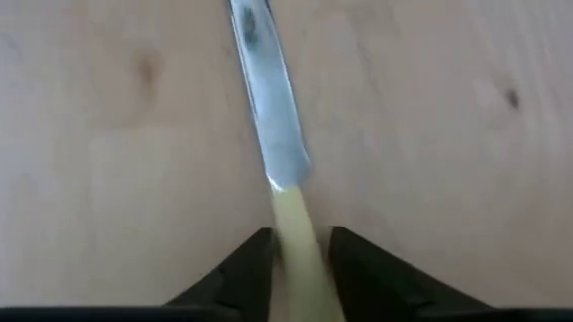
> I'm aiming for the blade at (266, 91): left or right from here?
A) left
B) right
A) left
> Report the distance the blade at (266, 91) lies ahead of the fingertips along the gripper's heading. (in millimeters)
6 millimetres
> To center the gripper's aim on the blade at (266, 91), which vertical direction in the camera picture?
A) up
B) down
A) up
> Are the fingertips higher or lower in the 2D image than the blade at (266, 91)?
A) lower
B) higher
A) lower
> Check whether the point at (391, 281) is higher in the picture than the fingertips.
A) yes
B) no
B) no
